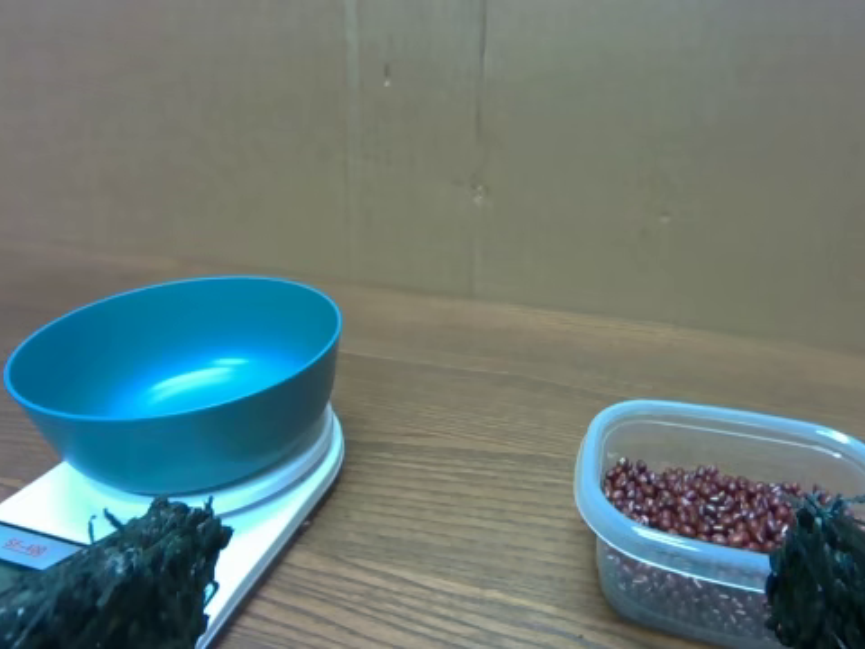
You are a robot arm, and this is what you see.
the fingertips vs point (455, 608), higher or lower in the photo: Higher
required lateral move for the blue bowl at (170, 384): Left
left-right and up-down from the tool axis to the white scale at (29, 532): Left 24.3 cm and down 15.0 cm
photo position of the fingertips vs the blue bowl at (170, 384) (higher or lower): Lower
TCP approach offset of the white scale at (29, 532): 15.1 cm
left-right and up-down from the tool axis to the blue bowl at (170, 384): Left 22.1 cm and down 12.6 cm
